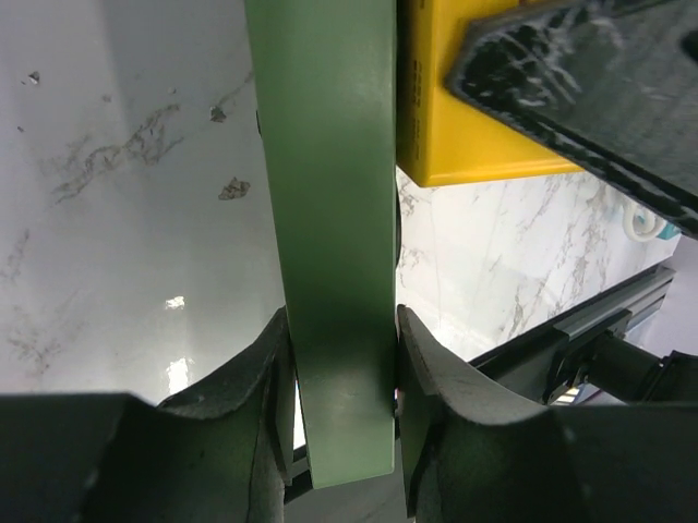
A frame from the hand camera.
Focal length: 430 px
Which of these two is further from the camera: the spot at 94,85, the spot at 156,393?
The spot at 156,393, by depth.
Could you estimate how far the spot at 575,47 is from the camera in inches? Roughly is fine.
Roughly 3 in.
At what distance from the camera does the spot at 213,357 appear in inches? Roughly is fine.
About 6 in from the camera.
Not the pixel distance, the real one: how far is the spot at 94,85 from the spot at 156,393 in inches? Roughly is fine.
4 in or so.
